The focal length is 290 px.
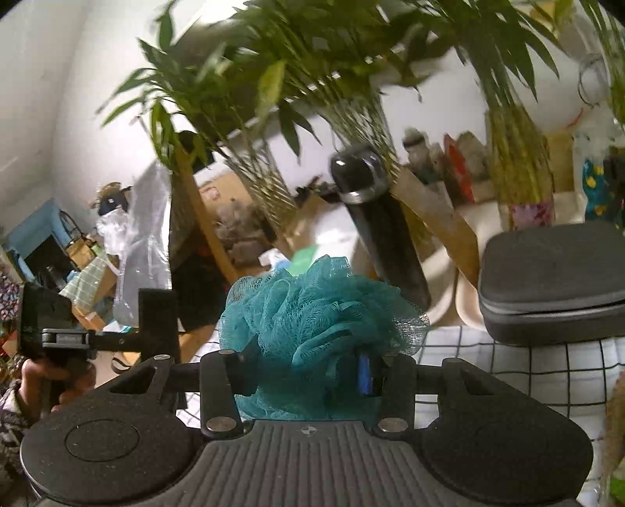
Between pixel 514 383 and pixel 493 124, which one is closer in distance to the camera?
pixel 514 383

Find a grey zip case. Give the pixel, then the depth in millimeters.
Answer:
(555, 285), 209 millimeters

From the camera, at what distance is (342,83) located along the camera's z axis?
0.35m

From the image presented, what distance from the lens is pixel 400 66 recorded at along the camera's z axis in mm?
283

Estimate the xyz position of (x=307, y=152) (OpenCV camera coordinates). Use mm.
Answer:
(-10, -469, 1089)

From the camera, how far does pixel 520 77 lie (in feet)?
1.03

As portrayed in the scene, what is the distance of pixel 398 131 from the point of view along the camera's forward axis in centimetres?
80.1

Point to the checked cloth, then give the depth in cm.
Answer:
(508, 374), 24.4 cm

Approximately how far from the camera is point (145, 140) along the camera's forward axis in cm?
146.2

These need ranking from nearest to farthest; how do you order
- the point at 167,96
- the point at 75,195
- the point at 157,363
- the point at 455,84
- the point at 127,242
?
the point at 157,363
the point at 167,96
the point at 455,84
the point at 127,242
the point at 75,195

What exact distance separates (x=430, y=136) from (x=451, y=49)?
0.50 meters

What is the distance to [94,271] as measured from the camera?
4.063 ft

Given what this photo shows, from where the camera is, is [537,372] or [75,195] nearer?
[537,372]

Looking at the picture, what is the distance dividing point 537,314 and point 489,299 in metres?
0.06

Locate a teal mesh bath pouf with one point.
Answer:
[313, 312]

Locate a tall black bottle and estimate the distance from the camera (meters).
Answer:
(383, 237), 0.334 meters

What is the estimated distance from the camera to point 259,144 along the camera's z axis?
53.7 cm

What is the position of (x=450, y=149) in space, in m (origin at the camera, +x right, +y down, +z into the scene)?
(0.354, -0.308, 0.630)

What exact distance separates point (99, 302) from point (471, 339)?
66.53 inches

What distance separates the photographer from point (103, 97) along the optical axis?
1.44 metres

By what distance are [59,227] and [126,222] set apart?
3.23 meters
